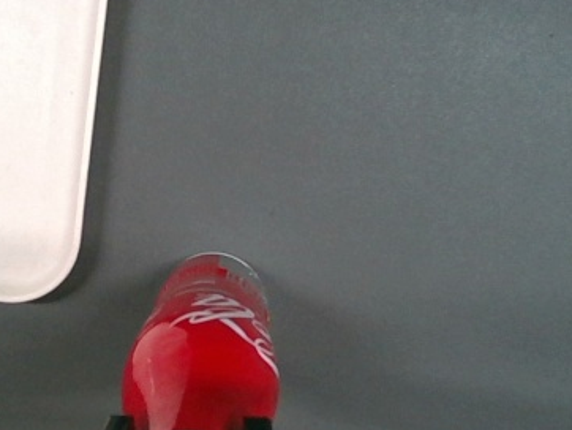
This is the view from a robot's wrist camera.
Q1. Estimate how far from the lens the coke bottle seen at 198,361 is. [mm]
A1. Close to 176 mm.

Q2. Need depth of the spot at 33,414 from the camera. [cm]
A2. Its depth is about 29.8 cm.

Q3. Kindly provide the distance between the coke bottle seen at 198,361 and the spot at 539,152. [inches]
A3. Around 8.4 in, point to point.

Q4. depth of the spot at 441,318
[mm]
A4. Roughly 316 mm from the viewpoint.

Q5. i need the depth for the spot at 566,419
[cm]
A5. That's 33.0 cm.

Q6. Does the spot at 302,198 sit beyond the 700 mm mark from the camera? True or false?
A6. false

